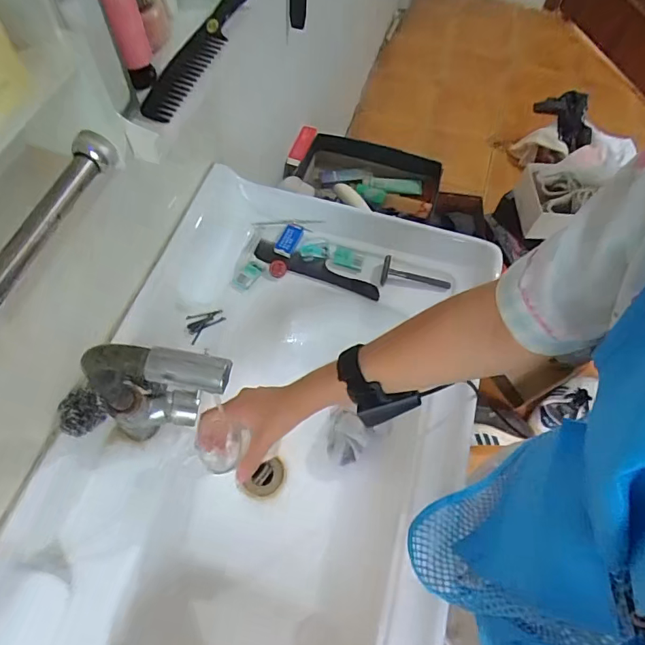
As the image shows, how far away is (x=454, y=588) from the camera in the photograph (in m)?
0.448

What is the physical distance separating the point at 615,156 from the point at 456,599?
158.1cm

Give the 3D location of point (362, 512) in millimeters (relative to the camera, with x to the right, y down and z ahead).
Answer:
(55, 259, 626)

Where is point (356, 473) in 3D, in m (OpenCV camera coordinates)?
(0.049, 0.213, 0.649)

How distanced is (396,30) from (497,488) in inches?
70.40

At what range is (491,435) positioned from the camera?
122.7cm

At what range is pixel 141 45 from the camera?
0.356 m

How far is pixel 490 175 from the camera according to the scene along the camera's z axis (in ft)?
5.188

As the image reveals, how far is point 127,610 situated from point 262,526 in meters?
0.189

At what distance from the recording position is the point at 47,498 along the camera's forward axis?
51.4 centimetres

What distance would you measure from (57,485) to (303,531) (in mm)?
318

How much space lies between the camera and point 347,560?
1.992 ft

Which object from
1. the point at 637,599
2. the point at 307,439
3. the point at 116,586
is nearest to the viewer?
the point at 637,599

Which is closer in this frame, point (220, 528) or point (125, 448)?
point (125, 448)

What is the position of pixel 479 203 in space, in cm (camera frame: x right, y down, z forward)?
(47.0, -35.8, 137.5)

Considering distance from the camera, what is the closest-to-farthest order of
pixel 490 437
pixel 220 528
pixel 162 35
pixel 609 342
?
pixel 609 342 → pixel 162 35 → pixel 220 528 → pixel 490 437

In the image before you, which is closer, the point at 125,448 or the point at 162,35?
the point at 162,35

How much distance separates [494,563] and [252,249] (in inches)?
20.30

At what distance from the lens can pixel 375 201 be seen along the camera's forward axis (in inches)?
43.34

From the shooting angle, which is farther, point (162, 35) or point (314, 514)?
point (314, 514)

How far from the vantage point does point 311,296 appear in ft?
2.268

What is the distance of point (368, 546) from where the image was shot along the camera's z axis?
1.982ft

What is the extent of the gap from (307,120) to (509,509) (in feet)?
8.672
